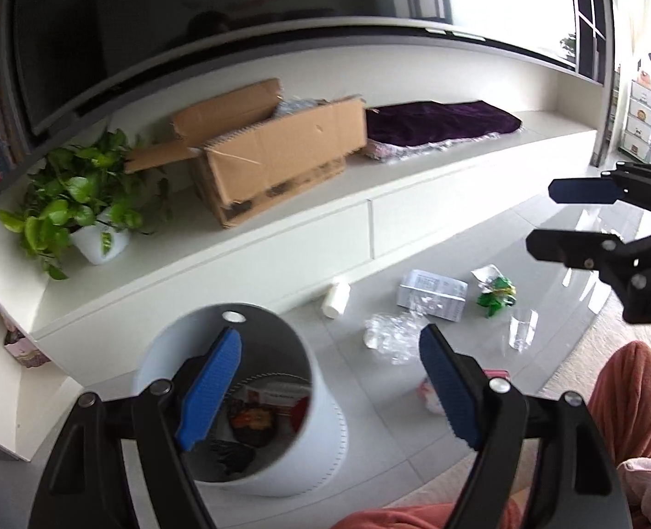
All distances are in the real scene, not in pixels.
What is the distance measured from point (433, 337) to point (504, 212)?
37.53 inches

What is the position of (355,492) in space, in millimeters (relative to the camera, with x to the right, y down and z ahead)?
(48, 384, 358)

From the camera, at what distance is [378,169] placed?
61.6cm

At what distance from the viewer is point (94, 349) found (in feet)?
1.546

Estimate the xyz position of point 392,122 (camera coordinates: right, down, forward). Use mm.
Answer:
(174, -372, 658)

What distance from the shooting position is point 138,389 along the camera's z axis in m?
0.250

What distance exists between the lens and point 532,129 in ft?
2.703

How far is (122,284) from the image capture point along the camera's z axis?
1.438ft

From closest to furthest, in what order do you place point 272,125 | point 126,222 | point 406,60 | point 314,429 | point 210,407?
point 210,407, point 314,429, point 272,125, point 126,222, point 406,60

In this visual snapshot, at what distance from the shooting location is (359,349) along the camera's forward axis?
0.568 metres

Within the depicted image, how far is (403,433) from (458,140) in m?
0.743

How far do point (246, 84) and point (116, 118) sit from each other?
351 mm

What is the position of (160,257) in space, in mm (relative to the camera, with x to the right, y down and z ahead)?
(-318, -12, 479)

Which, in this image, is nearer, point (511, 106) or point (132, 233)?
point (132, 233)

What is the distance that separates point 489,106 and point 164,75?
1119 millimetres

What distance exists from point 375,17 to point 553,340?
755 millimetres

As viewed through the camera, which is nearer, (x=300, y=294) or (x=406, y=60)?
(x=300, y=294)

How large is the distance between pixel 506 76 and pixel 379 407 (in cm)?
143.6

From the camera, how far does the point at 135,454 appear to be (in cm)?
40.1

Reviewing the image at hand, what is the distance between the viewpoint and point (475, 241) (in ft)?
2.459

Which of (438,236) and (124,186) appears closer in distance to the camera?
(124,186)

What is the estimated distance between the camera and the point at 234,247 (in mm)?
499

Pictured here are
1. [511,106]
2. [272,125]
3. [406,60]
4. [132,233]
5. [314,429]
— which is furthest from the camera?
[511,106]
